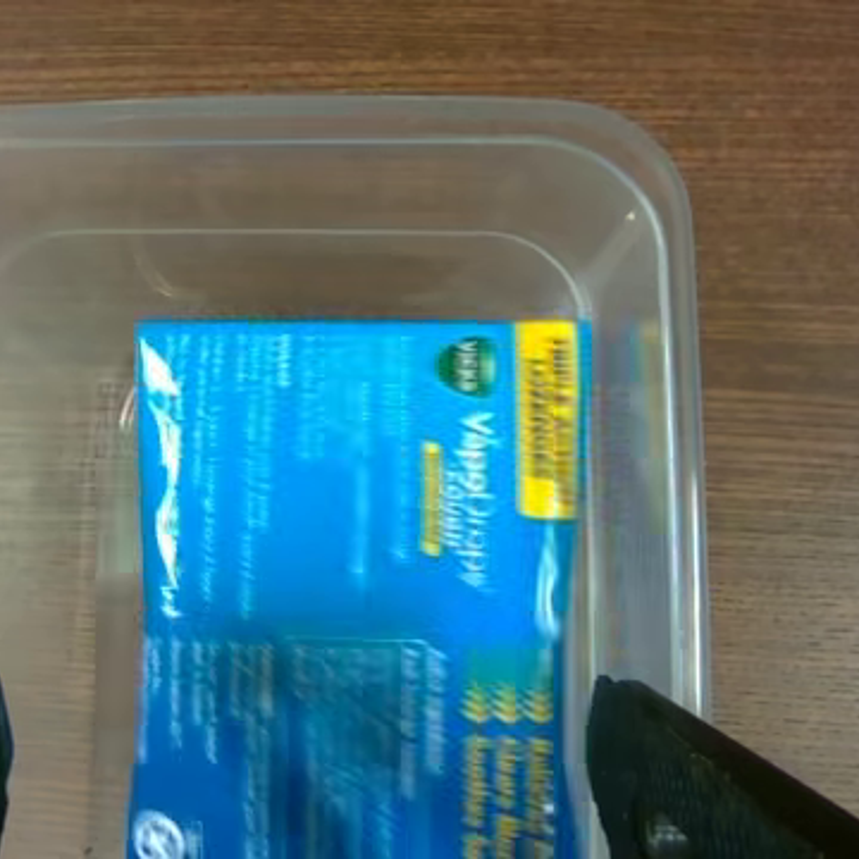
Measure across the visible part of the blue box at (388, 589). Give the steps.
True span ~ 7.4 cm
Opposite edges: (143, 584), (575, 594)
Span in the image = sqrt((575 - 143)**2 + (594 - 584)**2) = 432 px
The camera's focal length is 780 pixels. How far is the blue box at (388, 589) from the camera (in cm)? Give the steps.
Distance = focal length * true span / span in the image = 780 * 7.4 / 432 = 13.4 cm
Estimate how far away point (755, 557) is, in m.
0.202
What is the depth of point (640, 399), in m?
0.207
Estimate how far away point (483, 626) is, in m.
0.129
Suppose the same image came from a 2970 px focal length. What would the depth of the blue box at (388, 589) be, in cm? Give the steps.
Distance = focal length * true span / span in the image = 2970 * 7.4 / 432 = 50.9 cm
